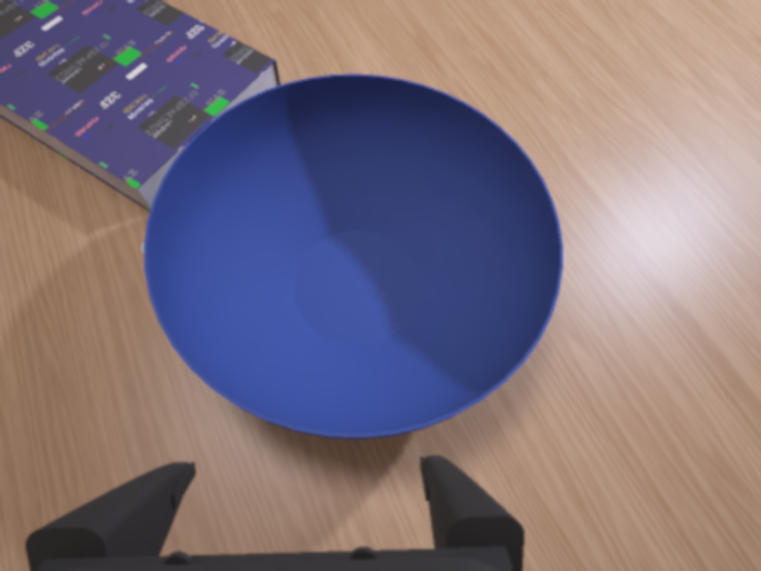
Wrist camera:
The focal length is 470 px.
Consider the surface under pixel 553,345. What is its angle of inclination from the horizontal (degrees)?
About 0°.
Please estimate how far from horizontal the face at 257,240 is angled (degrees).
About 35°.
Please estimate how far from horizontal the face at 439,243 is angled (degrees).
About 30°.
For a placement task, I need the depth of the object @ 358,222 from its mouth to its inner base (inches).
About 3.2in.
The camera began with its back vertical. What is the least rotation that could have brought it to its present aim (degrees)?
About 65°.
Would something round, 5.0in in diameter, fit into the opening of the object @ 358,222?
Yes.
